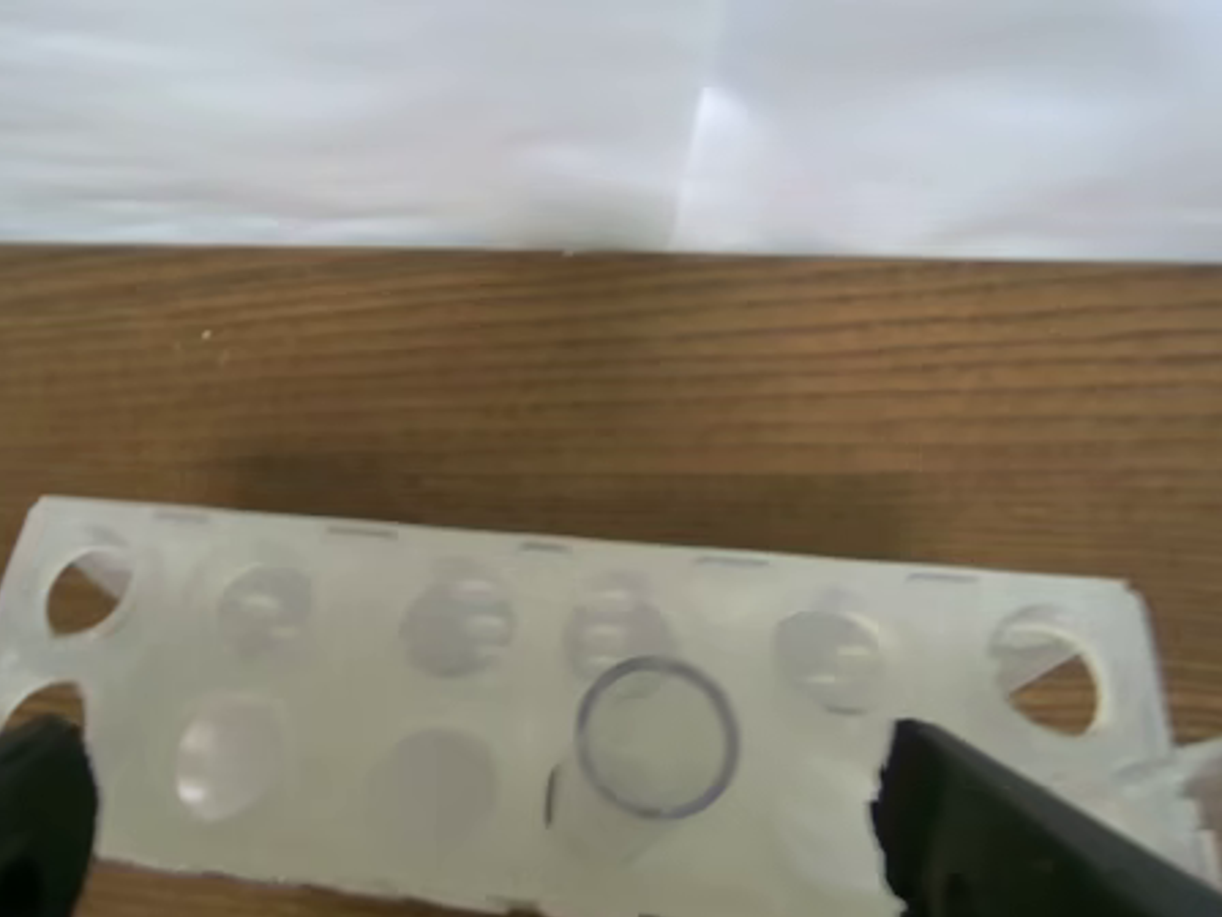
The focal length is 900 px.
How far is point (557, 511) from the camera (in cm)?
24.7
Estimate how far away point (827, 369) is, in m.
0.26
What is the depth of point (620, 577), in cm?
14.0
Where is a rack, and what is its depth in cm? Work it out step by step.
Position in the image: (435, 721)
Edge pixels: (557, 914), (587, 541)
Span in pixels = √((587 − 557)² + (914 − 541)²) = 374 px
Actual span ≈ 5.5 cm
Depth = focal length × actual span / span in pixels = 900 × 5.5 / 374 = 13.2 cm
